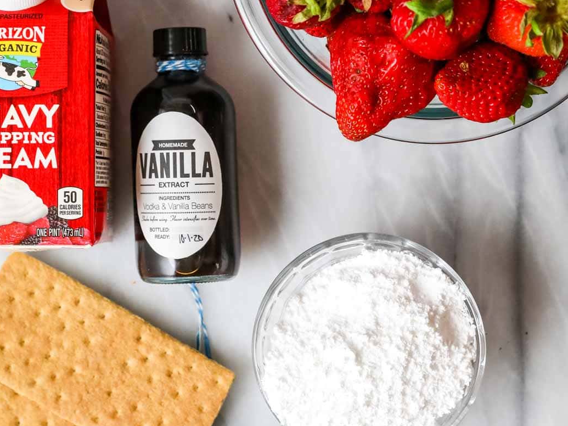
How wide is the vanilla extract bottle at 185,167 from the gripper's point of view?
46 millimetres
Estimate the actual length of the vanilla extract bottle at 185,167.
116 millimetres
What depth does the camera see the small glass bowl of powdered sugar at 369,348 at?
472 millimetres
